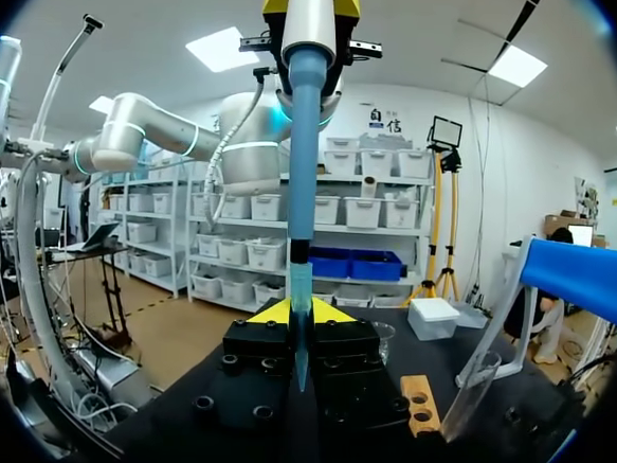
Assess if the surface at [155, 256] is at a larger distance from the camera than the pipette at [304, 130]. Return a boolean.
true

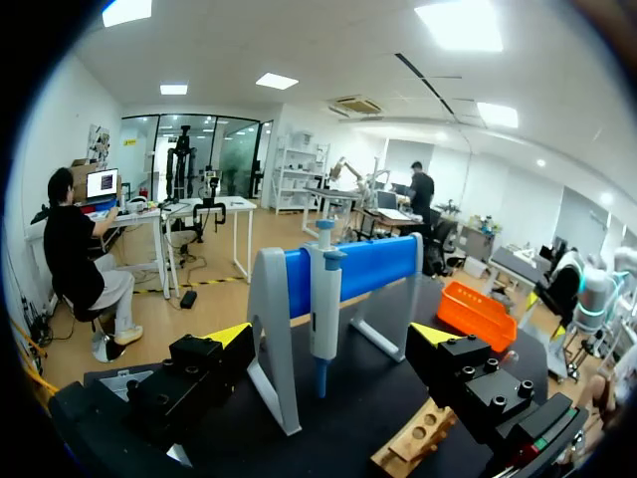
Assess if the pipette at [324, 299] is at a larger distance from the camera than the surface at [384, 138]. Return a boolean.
false

